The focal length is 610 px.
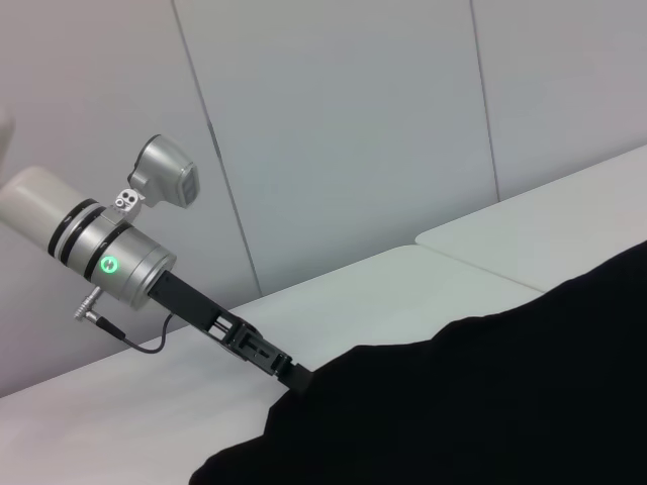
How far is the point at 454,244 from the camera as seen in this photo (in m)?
0.788

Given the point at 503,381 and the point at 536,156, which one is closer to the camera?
the point at 503,381

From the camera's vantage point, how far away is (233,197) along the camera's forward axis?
79.9cm

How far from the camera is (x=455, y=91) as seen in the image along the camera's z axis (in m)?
0.856

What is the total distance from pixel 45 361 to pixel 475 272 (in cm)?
53.3

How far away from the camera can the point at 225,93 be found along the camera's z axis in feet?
2.488

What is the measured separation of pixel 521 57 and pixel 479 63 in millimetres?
66

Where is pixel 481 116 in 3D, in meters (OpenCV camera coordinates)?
(0.217, -0.183, 0.880)

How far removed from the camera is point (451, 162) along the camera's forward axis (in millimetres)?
886

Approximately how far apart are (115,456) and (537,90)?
2.400 feet

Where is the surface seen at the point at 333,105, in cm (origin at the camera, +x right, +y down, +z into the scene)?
(0.4, -18.2, 80.5)

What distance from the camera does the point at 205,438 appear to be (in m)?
0.514

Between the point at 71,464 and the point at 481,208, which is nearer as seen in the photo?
the point at 71,464

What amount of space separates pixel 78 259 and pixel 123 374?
26.4 cm

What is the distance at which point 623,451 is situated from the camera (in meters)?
0.375

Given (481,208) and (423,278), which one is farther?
(481,208)

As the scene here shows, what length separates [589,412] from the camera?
415mm

